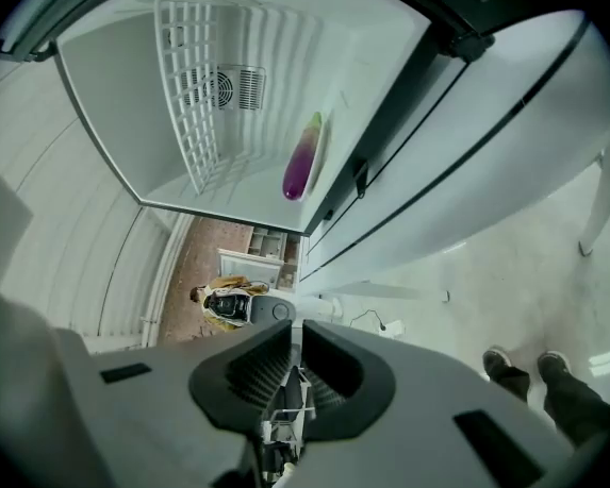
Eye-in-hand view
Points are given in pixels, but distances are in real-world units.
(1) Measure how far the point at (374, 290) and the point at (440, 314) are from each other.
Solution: 53.9 cm.
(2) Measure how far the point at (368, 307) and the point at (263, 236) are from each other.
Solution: 243.8 cm.
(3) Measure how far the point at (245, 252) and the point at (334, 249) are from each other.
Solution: 292.1 cm.
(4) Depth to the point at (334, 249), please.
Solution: 31.2 cm.
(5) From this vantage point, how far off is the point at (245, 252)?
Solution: 297.0 cm.
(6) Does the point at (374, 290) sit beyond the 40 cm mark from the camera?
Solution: Yes.
